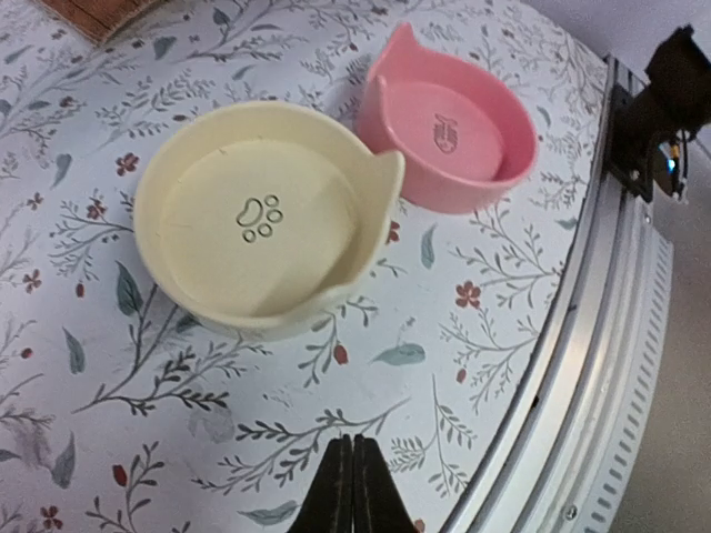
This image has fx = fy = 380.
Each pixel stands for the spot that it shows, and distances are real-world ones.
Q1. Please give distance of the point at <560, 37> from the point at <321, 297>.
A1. 20.4in

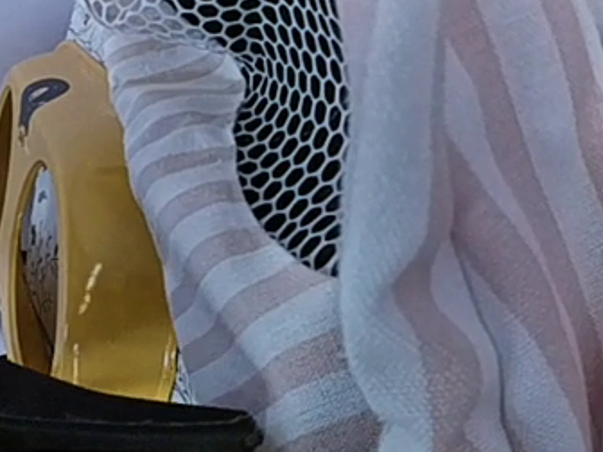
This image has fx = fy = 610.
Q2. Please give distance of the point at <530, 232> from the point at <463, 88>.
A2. 0.9in

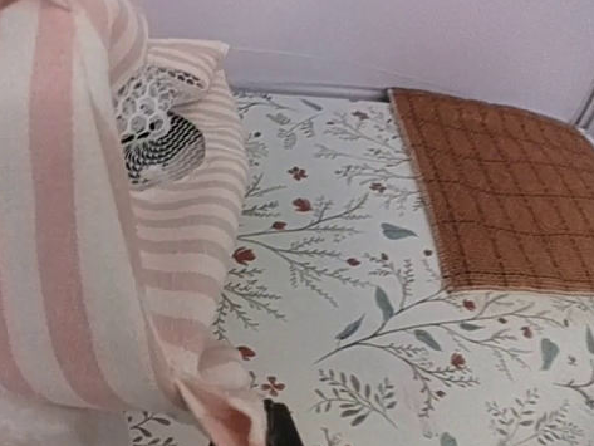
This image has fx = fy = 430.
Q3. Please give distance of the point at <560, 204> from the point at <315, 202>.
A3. 10.3in

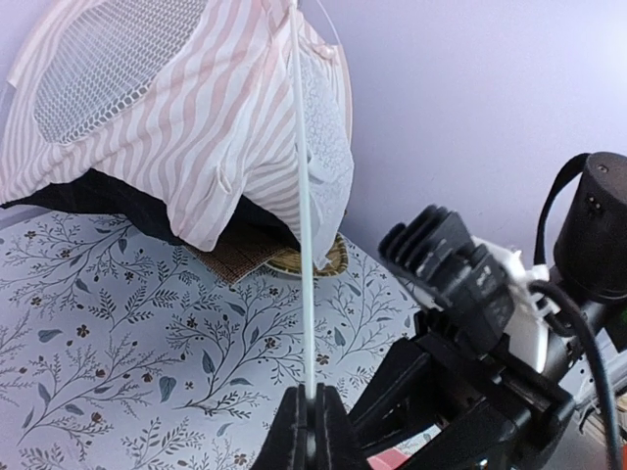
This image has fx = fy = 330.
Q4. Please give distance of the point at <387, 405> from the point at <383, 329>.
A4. 15.4in

